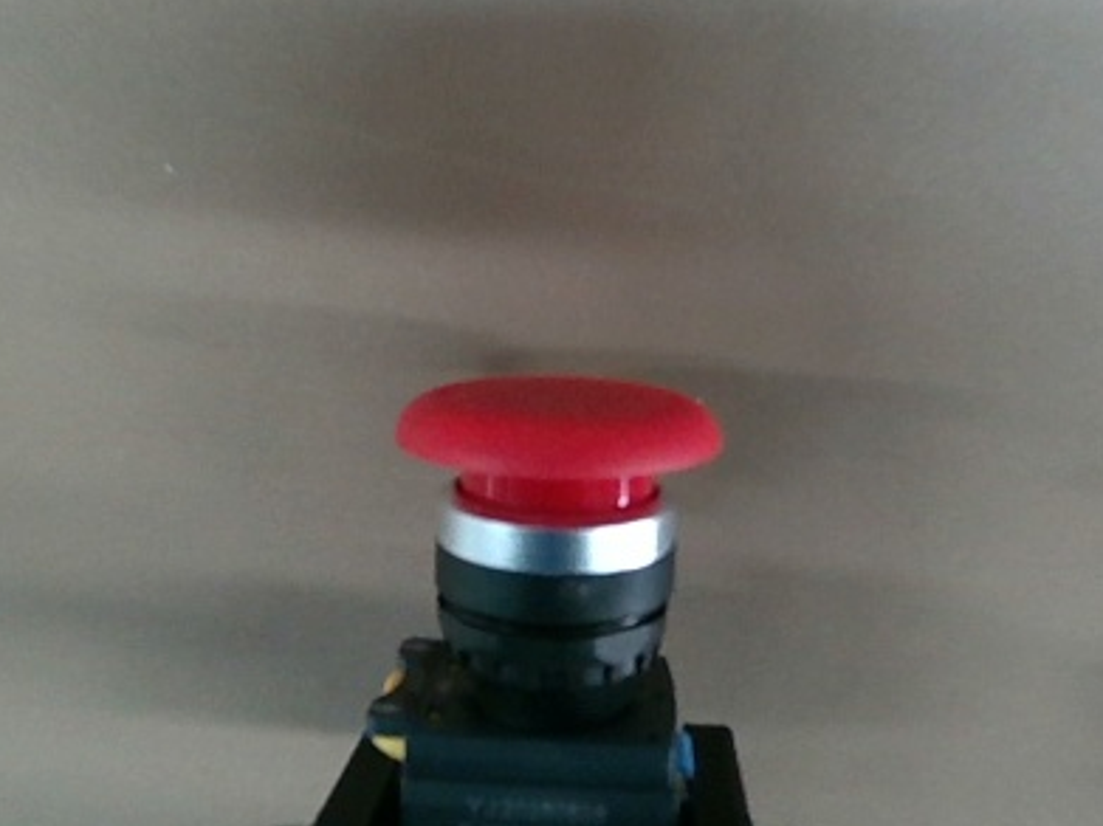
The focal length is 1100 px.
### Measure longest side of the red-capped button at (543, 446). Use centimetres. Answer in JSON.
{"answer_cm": 3.7}

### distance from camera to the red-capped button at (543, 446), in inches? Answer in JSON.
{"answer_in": 4.8}

